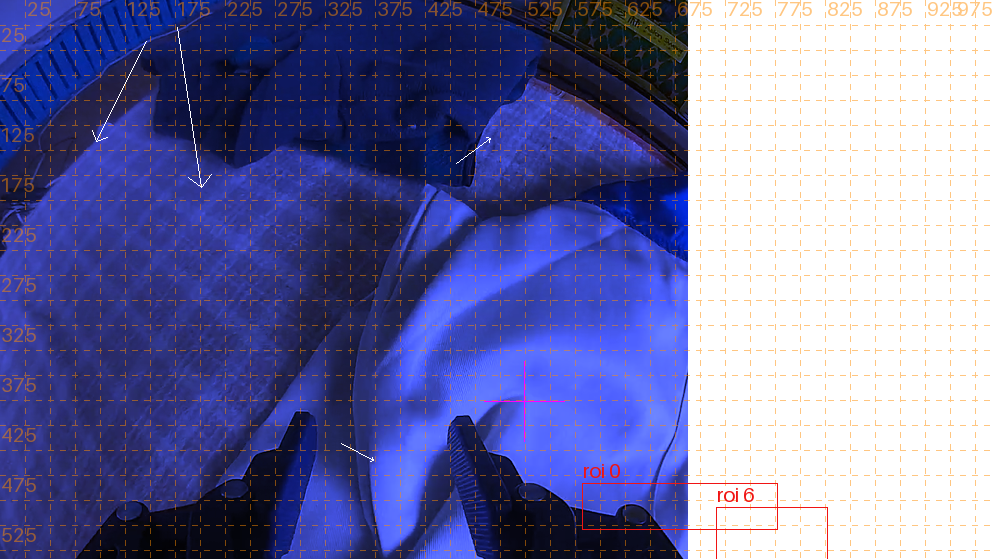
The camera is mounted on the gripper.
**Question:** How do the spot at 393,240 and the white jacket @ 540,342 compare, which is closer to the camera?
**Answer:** The white jacket @ 540,342

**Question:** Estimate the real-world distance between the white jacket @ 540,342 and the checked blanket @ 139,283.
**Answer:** 22.0 centimeters

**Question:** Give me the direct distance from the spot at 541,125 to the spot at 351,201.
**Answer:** 17.7 centimeters

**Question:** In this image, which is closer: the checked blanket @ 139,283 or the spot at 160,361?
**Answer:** The spot at 160,361

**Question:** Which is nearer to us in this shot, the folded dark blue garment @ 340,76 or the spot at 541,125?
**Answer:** The folded dark blue garment @ 340,76

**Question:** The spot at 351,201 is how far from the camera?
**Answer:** 21.1 centimeters

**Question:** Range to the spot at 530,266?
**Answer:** 14.8 centimeters

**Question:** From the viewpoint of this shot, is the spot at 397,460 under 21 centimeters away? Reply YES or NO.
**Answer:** YES

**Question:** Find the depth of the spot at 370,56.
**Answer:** 19.6 centimeters

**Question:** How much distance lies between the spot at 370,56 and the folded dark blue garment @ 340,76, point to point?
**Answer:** 2.5 centimeters

